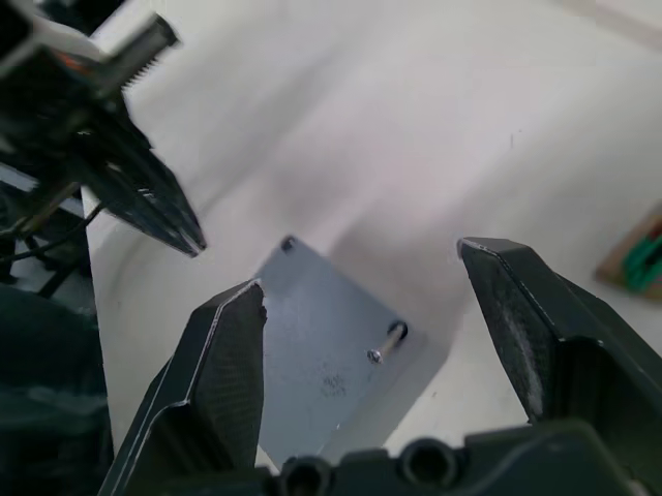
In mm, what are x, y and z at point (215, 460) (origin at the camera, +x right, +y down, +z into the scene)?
(-20, 36, 67)

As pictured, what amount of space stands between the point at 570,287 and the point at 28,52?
0.182m

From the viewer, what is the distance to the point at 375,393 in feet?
0.481

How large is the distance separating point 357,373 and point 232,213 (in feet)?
0.594

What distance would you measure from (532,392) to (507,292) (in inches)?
0.70

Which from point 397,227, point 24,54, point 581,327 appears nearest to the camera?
point 581,327

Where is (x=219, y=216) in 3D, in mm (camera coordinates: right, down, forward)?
(-82, -22, 295)

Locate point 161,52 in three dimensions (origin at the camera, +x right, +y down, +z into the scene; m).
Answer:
(-0.070, -0.080, 0.163)

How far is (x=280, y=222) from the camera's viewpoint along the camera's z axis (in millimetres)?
268

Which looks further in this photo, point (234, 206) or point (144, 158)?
point (234, 206)

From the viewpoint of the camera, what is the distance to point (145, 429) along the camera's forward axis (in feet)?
0.197

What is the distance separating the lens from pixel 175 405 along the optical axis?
0.062m

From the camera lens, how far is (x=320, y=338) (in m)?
0.157

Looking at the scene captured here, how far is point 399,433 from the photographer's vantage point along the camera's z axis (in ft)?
0.580

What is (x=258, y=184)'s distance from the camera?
0.967ft

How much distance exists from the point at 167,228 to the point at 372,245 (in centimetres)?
11.5

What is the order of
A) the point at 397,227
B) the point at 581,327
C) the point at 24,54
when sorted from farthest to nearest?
the point at 397,227 → the point at 24,54 → the point at 581,327

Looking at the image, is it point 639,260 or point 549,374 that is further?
point 639,260

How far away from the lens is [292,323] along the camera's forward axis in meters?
0.164

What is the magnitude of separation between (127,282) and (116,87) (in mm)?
183

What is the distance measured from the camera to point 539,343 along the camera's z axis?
0.066 meters

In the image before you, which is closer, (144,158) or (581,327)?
(581,327)
